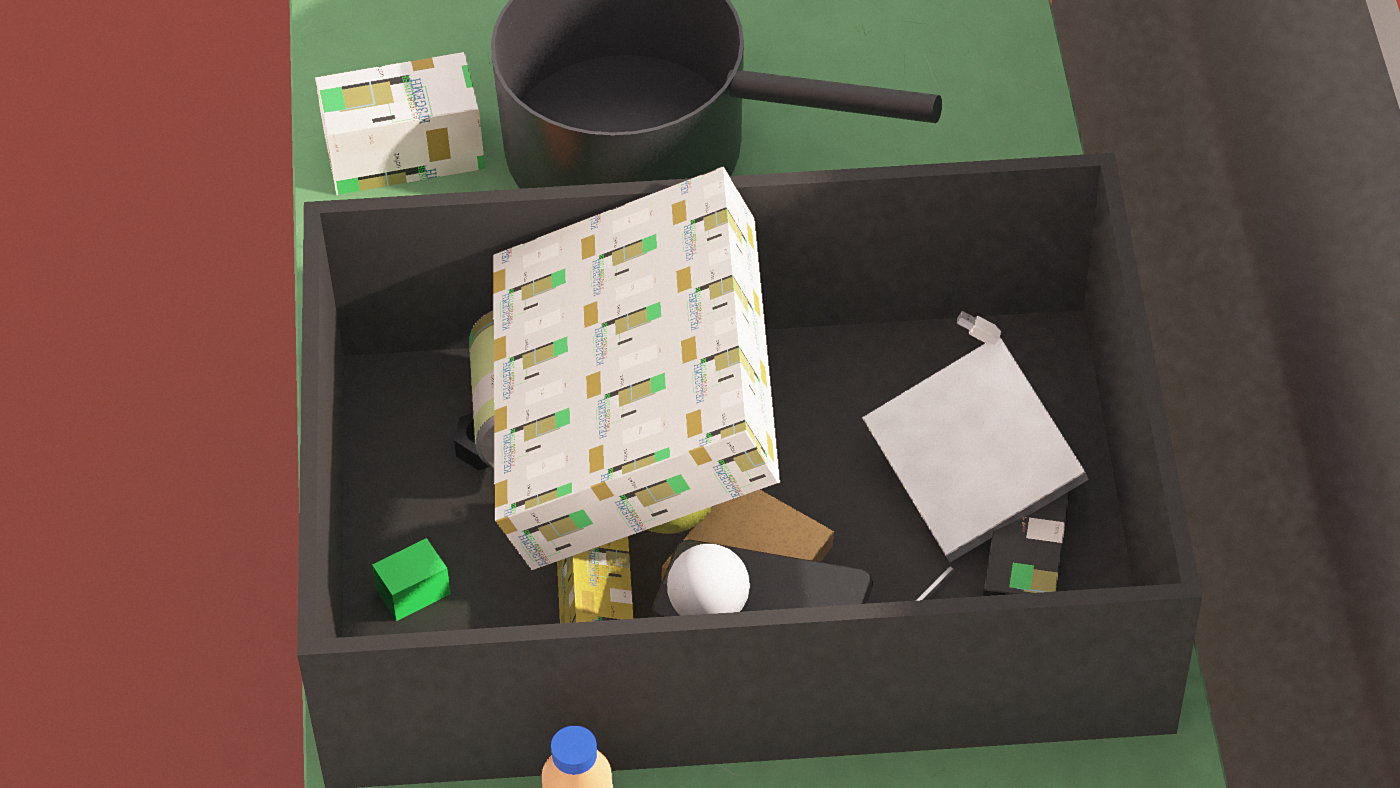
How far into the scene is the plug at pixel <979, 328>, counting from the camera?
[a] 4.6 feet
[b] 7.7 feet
[b] 7.7 feet

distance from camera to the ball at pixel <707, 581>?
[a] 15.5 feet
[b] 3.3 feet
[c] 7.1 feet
[c] 7.1 feet

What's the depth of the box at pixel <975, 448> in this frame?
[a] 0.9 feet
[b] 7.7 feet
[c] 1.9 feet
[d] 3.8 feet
[b] 7.7 feet

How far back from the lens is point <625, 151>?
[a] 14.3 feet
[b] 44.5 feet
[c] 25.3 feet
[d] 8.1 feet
[d] 8.1 feet

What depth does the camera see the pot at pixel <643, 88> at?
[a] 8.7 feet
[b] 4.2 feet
[a] 8.7 feet

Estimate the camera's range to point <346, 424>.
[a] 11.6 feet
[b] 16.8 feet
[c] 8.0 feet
[c] 8.0 feet

